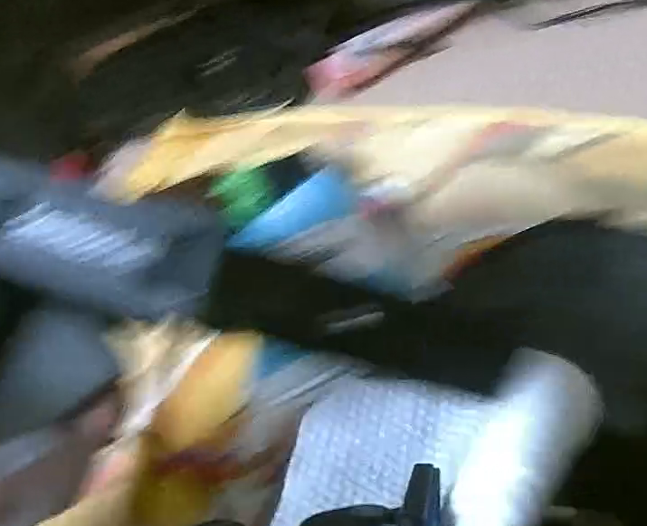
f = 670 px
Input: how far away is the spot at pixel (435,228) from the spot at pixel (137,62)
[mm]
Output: 520
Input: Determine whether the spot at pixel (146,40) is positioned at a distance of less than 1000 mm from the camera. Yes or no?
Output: Yes
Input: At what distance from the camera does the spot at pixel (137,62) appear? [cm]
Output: 70.8
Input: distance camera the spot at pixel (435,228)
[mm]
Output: 309
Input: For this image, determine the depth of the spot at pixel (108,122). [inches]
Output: 27.2
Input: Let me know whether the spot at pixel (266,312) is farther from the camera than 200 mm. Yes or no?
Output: No
